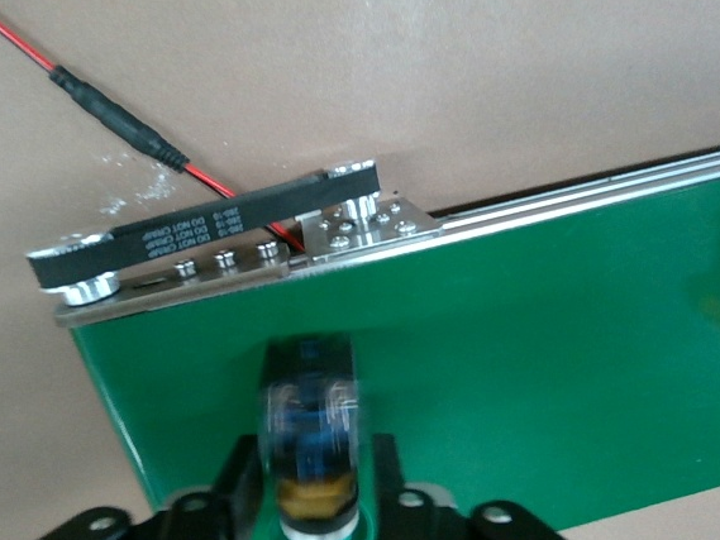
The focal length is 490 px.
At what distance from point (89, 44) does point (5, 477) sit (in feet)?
0.716

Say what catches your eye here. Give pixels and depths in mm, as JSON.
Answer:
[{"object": "green-capped button", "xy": [311, 474], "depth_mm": 134}]

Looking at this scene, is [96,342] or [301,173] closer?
[96,342]

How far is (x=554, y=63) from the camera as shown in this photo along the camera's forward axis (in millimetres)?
229

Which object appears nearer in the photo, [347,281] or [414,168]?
[347,281]

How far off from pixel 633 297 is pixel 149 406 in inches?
7.26

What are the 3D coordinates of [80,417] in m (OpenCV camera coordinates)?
(-0.142, 0.075, 0.243)

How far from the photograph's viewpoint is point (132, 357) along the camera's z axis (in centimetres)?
16.7

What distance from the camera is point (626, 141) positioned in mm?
247

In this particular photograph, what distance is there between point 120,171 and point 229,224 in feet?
0.244

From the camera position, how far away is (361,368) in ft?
0.590

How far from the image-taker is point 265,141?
0.217 m

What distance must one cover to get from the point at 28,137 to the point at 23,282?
66 millimetres

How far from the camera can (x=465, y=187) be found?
240mm

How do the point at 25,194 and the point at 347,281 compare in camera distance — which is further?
the point at 25,194

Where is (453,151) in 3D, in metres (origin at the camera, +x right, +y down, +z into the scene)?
(0.044, -0.056, 0.233)

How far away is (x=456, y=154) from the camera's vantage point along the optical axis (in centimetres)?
23.4

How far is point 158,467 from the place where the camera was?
7.22 inches
